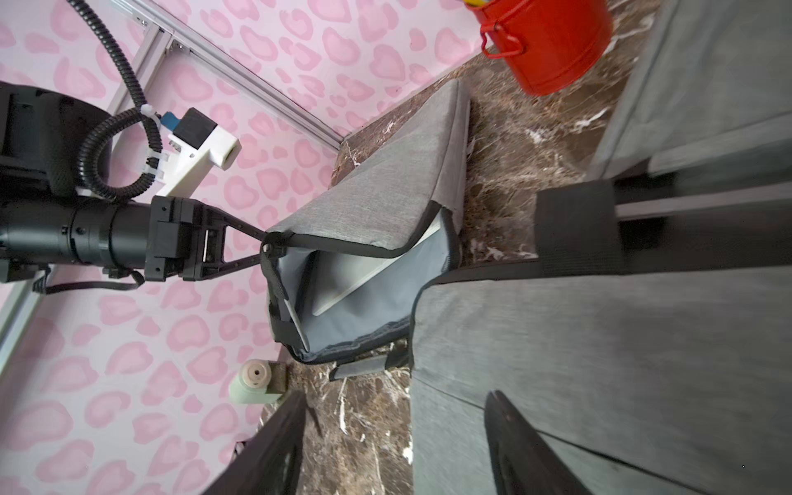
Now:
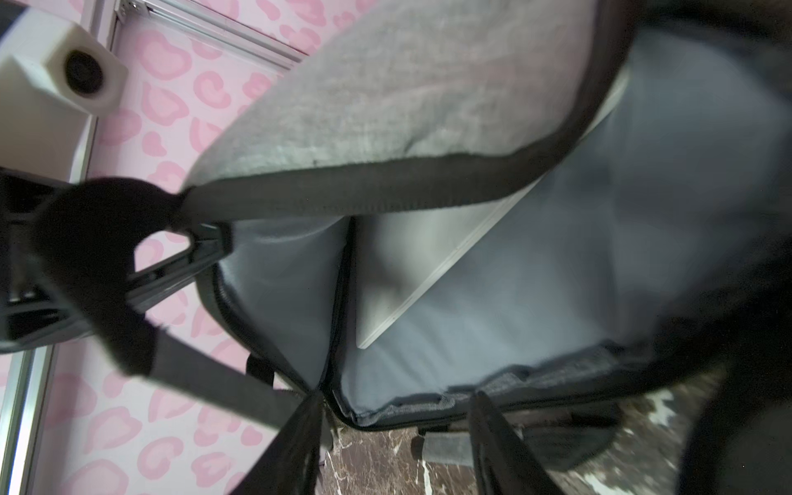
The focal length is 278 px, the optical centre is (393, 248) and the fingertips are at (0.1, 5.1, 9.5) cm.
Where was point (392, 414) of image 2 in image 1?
[325, 354]
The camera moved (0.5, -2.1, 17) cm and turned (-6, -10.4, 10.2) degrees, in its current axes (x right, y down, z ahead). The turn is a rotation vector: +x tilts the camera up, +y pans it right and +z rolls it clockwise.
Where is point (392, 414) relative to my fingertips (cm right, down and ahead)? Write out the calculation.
Same point in image 1: (325, 354)
Lens distortion: small
Without the rotation = (325, 354) rotated by (6, 10.4, -10.2) degrees = (394, 325)
Shift in y = 325 - 414 = -89 px
Pixels from centre = 325 - 248 = 77 px
Depth = (focal length * move down - pixels from centre * move ahead) / shift = (278 * (-2.1) - 77 * 17) / (-89) = (-583.8 - 1309) / (-89) = -1892.8 / (-89) = 21.3 cm
Right of the camera: about 0.0 cm
Down from the camera: about 12.0 cm
Offset = (right, down, depth) - fingertips = (0.0, 12.0, 21.3) - (0.1, 5.1, 9.5) = (-0.1, 6.9, 11.8) cm
If I closed now, would that point be between the fingertips? no
